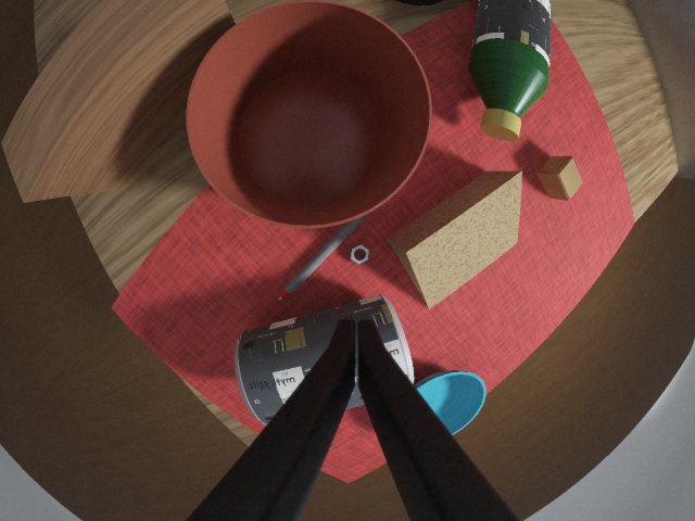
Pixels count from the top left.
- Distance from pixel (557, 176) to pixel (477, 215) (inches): 4.0 inches
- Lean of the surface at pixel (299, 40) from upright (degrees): 1 deg
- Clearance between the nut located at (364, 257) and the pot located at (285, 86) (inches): 1.4 inches
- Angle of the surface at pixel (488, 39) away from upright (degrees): 22 deg
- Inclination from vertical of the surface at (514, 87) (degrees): 53 deg
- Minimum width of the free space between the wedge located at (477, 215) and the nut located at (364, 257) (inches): 0.7 inches
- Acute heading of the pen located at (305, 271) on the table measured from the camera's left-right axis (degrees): 45 deg
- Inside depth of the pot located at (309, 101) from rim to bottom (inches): 3.3 inches
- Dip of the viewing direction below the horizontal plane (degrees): 73 deg
